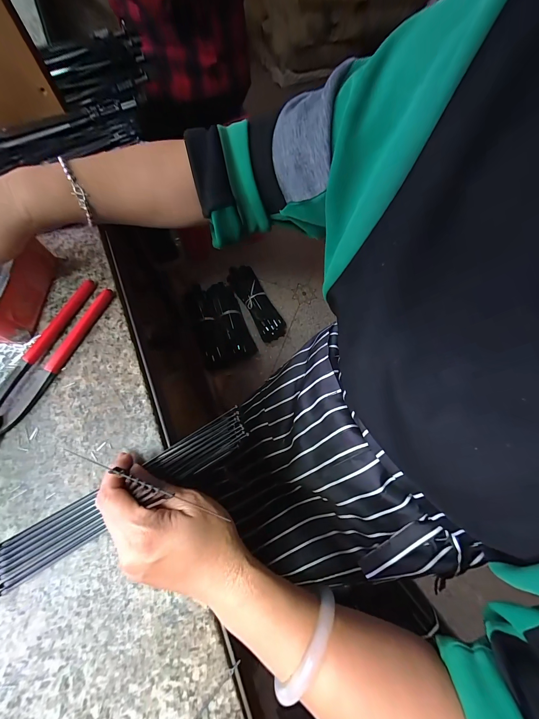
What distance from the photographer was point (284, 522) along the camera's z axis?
41.8 centimetres

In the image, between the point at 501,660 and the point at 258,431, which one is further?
the point at 258,431

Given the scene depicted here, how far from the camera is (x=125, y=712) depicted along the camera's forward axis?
0.679 feet

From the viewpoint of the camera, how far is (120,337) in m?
0.31

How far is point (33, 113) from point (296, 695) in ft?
2.25

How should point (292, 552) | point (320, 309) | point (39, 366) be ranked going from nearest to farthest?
point (39, 366) < point (292, 552) < point (320, 309)

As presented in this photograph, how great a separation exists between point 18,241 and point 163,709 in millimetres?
392

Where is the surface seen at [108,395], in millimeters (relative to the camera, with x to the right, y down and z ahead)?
(-165, 37, 286)

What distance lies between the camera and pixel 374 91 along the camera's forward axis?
0.19 metres

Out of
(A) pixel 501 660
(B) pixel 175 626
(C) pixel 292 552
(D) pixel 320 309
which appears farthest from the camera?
(D) pixel 320 309

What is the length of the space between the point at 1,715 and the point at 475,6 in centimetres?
55.6

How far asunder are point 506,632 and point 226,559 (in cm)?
19.6

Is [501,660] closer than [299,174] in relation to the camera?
Yes

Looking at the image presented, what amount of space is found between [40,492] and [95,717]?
17.1 centimetres

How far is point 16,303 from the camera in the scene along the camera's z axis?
284mm

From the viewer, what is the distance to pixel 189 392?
101.3 cm

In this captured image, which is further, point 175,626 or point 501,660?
point 175,626

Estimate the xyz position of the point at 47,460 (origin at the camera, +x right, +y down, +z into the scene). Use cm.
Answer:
(-21.0, 9.5, 26.5)

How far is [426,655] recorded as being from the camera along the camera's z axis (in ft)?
0.64

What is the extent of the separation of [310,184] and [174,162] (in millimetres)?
128

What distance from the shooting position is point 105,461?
0.27 m

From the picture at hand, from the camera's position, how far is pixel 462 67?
15.9 centimetres

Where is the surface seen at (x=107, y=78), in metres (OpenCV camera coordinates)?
(-0.233, -0.402, 0.400)
